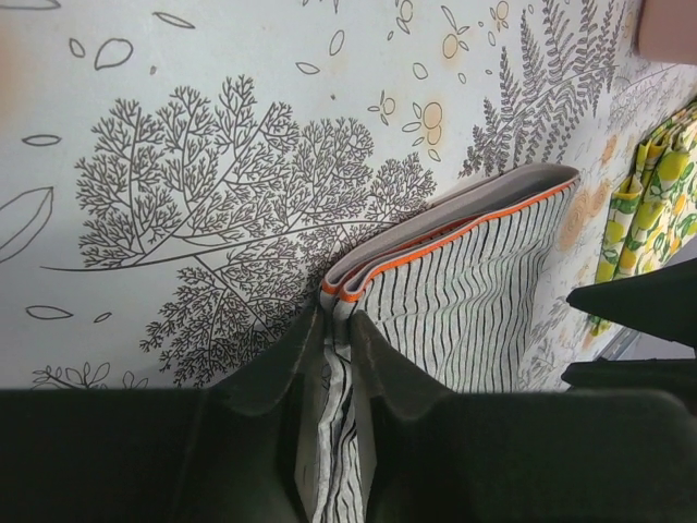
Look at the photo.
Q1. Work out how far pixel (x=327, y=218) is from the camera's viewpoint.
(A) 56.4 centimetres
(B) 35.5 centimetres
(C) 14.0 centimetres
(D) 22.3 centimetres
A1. C

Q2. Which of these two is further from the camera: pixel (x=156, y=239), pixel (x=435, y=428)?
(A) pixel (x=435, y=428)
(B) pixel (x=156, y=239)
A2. B

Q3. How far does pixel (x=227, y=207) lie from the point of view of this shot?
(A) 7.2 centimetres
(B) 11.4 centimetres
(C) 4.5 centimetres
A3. B

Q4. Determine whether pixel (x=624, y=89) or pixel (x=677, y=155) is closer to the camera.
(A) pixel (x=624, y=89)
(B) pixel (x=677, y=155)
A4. A

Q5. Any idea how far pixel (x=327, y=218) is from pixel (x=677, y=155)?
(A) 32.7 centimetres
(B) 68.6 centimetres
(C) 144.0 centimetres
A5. A

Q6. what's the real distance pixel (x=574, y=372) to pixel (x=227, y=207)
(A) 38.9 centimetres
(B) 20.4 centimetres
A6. B

